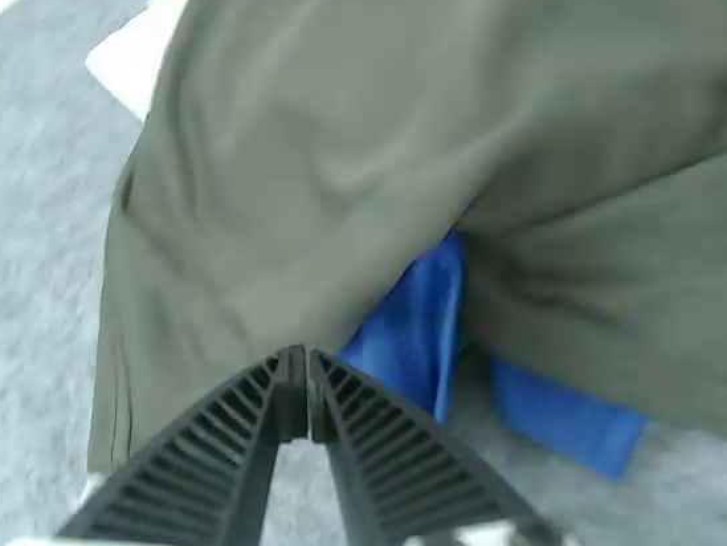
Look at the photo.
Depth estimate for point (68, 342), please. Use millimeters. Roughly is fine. 280 millimetres
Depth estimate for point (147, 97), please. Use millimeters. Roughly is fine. 326 millimetres
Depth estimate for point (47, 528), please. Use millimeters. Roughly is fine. 251 millimetres
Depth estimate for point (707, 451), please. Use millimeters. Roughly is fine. 207 millimetres
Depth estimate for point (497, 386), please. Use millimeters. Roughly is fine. 224 millimetres
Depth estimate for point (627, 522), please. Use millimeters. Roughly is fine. 205 millimetres
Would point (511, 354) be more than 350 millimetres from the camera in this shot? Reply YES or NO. NO
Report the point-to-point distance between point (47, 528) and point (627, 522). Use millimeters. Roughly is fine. 228 millimetres
